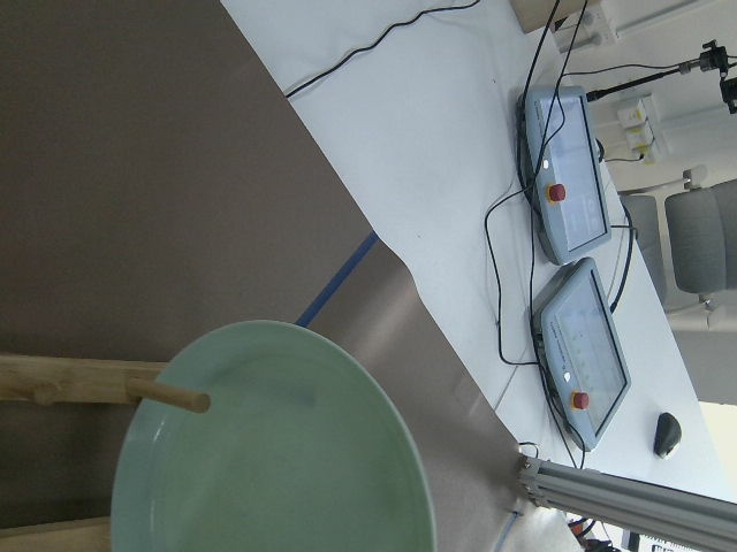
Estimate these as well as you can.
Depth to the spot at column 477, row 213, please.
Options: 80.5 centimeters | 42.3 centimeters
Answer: 80.5 centimeters
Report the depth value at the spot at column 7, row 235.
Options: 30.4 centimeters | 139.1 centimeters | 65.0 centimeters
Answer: 30.4 centimeters
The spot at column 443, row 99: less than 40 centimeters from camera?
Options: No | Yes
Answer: No
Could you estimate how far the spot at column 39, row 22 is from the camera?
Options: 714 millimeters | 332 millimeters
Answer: 332 millimeters
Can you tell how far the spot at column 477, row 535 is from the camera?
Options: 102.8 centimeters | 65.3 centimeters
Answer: 65.3 centimeters
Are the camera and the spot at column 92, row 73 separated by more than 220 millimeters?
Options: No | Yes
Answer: Yes
